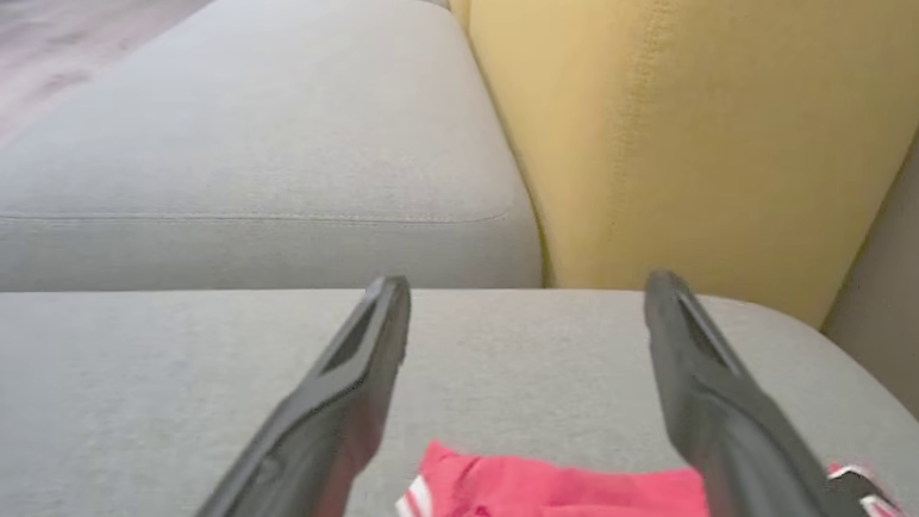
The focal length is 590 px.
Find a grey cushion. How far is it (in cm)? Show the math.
Location: (276, 157)
Edge pixels: (15, 141), (504, 137)
Size in the image = √((504 - 15)² + (141 - 137)²) = 489 px
Physical size ≈ 50.3 cm
Distance = focal length · physical size / size in the image = 590 · 50.3 / 489 = 60.7 cm
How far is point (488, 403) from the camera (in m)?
0.30
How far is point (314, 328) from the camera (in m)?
0.35
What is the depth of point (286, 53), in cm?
85.3
